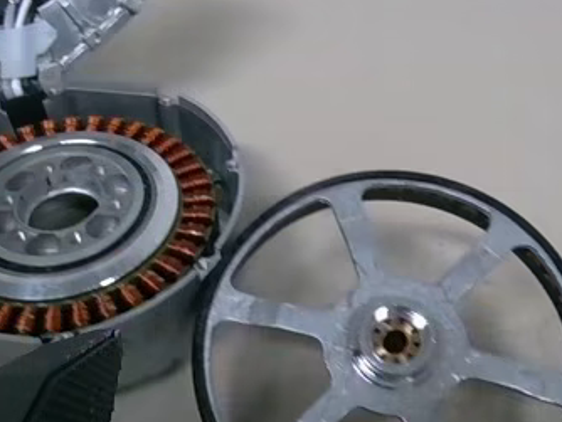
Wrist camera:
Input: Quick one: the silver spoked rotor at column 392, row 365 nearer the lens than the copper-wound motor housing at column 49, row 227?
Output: yes
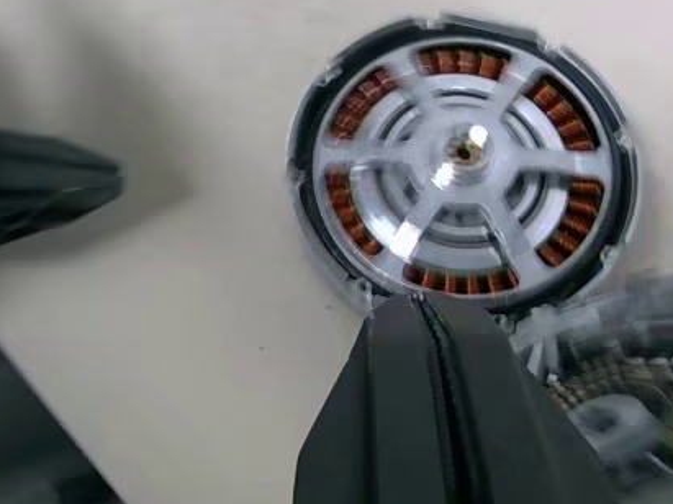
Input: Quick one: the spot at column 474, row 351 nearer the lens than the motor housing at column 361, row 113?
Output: yes
